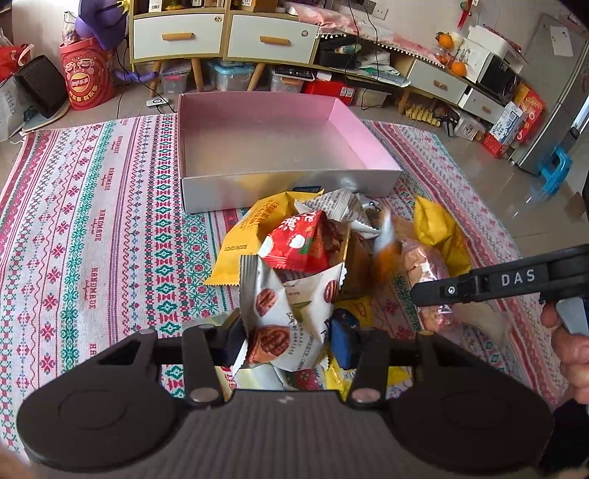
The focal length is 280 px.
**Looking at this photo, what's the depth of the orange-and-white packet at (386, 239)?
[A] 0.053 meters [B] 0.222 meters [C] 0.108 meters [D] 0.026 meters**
[B]

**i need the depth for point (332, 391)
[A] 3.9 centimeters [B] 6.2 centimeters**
[B]

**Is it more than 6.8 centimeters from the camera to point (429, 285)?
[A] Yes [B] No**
[A]

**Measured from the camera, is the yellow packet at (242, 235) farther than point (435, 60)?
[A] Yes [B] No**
[B]

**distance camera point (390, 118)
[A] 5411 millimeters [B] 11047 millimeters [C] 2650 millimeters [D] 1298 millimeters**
[D]

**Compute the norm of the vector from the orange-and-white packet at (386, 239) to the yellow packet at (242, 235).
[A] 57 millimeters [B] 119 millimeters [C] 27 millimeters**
[B]

